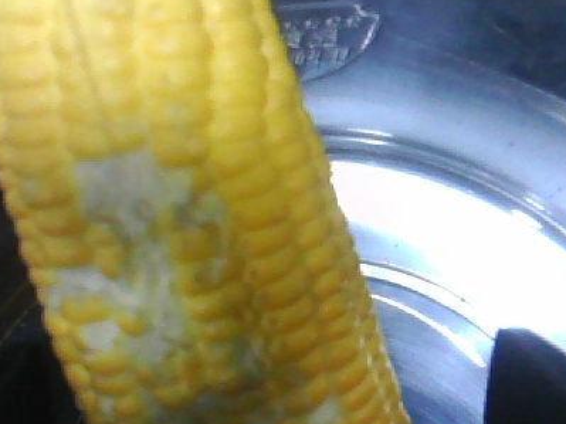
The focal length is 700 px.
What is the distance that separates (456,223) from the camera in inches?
6.89

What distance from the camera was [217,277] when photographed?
0.09 meters

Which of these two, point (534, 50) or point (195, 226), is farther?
point (534, 50)

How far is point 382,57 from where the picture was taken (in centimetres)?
15.0

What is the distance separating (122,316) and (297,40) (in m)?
0.07

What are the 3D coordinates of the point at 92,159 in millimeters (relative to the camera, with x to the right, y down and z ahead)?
(-23, -6, 85)

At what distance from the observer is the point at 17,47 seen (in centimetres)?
8.3

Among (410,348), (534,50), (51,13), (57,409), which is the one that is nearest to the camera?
(51,13)

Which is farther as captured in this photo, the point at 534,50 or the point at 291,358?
the point at 534,50

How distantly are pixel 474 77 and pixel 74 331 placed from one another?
0.10 meters

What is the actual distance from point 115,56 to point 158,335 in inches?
1.42

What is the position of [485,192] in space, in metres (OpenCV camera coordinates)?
(0.049, -0.005, 0.173)

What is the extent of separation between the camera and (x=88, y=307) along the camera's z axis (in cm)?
9.0

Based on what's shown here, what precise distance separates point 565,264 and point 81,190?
0.410 ft

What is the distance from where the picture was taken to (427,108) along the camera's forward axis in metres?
0.16

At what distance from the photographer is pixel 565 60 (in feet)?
0.46

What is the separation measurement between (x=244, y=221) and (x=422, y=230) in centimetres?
9.7

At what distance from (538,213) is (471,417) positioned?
0.05m

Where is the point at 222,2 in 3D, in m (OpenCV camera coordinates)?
(-0.008, -0.026, 0.086)

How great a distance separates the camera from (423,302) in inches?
7.02

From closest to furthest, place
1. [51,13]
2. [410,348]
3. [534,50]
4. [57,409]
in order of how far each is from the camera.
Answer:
[51,13], [57,409], [534,50], [410,348]

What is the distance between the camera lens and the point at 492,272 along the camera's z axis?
175 mm

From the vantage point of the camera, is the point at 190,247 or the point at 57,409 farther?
the point at 57,409
